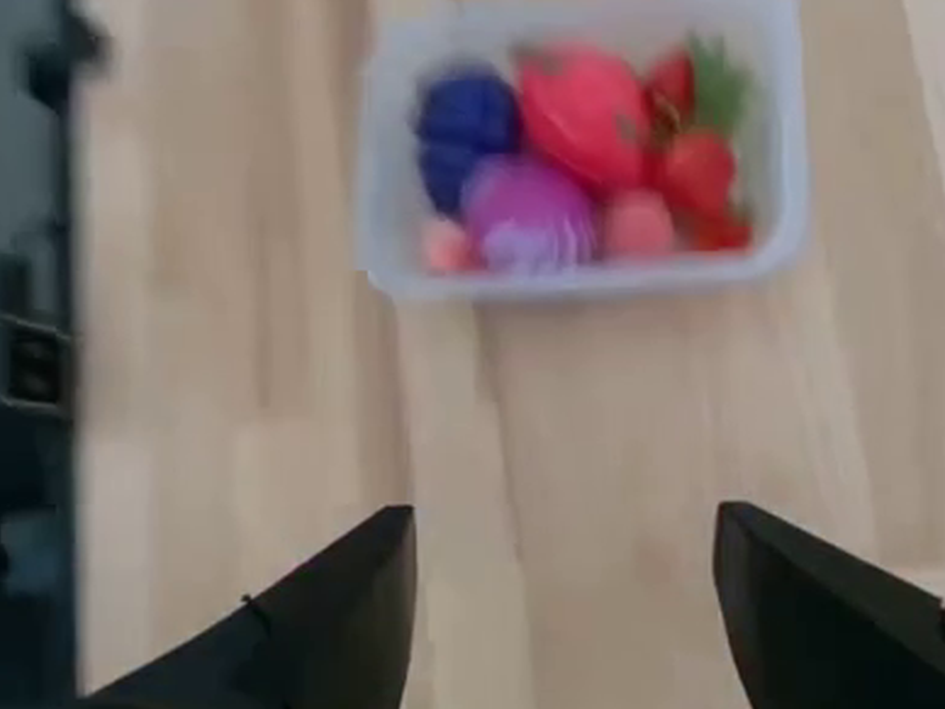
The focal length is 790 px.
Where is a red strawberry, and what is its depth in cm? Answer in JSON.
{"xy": [578, 88], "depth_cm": 30.1}
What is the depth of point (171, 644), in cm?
37.9
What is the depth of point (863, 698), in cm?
7.0
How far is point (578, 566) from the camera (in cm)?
32.8
